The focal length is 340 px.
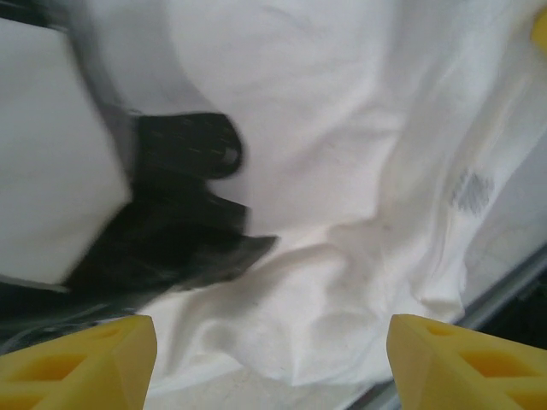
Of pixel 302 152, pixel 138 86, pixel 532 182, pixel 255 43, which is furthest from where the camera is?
pixel 532 182

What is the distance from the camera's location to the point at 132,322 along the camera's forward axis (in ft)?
0.275

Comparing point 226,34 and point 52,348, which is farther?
point 226,34

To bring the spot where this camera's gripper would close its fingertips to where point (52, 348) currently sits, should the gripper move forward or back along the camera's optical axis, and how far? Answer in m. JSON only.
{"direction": "back", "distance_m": 0.021}

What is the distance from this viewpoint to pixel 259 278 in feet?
0.551

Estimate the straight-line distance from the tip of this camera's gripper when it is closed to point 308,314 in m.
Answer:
0.088

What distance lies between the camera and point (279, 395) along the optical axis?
7.89 inches

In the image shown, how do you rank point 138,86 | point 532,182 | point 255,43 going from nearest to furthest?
1. point 138,86
2. point 255,43
3. point 532,182

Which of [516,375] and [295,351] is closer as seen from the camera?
[516,375]

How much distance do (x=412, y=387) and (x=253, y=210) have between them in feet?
0.345

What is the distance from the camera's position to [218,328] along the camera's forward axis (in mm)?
156

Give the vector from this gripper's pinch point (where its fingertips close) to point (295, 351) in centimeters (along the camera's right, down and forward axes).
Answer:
(1.3, 3.9, 7.7)

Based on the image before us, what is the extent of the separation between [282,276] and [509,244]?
0.286 metres

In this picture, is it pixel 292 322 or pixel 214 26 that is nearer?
pixel 214 26

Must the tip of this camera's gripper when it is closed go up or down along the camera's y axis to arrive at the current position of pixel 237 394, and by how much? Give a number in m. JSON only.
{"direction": "down", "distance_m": 0.068}

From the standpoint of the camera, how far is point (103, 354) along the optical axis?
0.069 m

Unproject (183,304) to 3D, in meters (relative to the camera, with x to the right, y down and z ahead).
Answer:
(-0.040, 0.046, 0.156)

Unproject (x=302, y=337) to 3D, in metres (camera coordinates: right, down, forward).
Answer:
(0.017, 0.068, 0.173)

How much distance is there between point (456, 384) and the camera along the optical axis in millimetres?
62

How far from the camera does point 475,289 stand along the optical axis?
1.010 feet

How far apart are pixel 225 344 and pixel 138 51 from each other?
13.0 centimetres

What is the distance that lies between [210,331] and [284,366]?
0.042 meters

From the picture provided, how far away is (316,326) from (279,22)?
153mm

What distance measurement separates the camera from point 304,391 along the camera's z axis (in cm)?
21.1

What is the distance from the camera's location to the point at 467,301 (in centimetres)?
30.2

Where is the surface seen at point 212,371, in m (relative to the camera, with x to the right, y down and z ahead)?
(-0.029, 0.085, 0.172)

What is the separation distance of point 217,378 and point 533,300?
35.9cm
